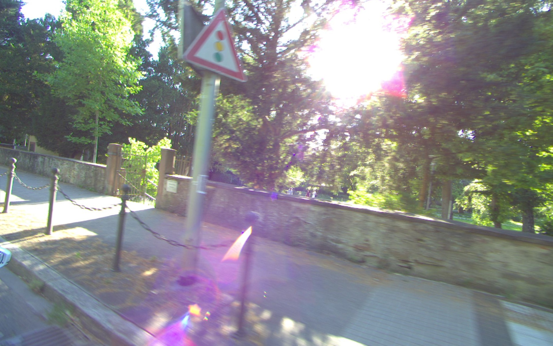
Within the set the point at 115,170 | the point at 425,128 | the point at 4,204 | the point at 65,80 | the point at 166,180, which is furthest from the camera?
the point at 65,80

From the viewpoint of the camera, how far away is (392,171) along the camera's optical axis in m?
7.52

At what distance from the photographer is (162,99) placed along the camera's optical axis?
20766 millimetres

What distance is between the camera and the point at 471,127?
5.60 meters

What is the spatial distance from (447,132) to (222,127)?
17.2 feet

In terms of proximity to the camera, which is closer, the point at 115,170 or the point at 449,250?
the point at 449,250

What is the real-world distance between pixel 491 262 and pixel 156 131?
2193 cm

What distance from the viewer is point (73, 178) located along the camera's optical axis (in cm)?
1055

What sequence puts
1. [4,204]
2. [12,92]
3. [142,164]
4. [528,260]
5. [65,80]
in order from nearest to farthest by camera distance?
1. [528,260]
2. [4,204]
3. [142,164]
4. [65,80]
5. [12,92]

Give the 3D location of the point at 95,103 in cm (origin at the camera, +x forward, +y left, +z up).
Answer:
(1526, 980, 402)

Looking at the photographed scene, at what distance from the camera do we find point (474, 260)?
4008 millimetres

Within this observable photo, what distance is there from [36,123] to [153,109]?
765 cm

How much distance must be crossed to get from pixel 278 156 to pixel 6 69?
2049 centimetres

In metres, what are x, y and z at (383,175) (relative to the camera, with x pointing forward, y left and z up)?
(6.70, -2.49, 0.11)

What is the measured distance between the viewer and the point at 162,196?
772cm

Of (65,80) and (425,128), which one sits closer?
(425,128)

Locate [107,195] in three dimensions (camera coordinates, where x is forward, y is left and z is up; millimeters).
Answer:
(9065, 5419, -461)

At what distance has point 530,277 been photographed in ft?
12.1

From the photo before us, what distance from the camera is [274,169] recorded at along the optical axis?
792 centimetres

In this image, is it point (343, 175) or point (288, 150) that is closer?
point (343, 175)

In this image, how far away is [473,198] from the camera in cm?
3366

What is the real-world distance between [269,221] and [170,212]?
10.1 feet

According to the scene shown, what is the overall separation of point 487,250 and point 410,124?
250cm
